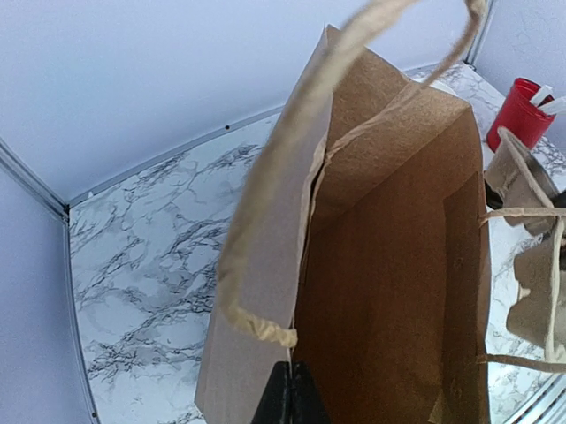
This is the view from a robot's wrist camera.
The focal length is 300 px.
Measured from the camera, the brown paper bag at pixel (388, 265) is 21.8 cm away.
The segment joining the spot at pixel (376, 164) and the brown paper bag at pixel (388, 265) has a length of 7.8 cm.
From the lens, the red cup at pixel (517, 111) is about 42.2 cm away.
From where the picture was taken, the spot at pixel (279, 102) is about 63.7 cm away.
The depth of the spot at pixel (376, 164) is 22.1 cm.
The 3D distance between the spot at pixel (126, 276) and the red cup at pixel (517, 111) comes to 77.1 cm.
Looking at the spot at pixel (114, 275) and the spot at pixel (174, 398), what sits nearer the lens is the spot at pixel (174, 398).
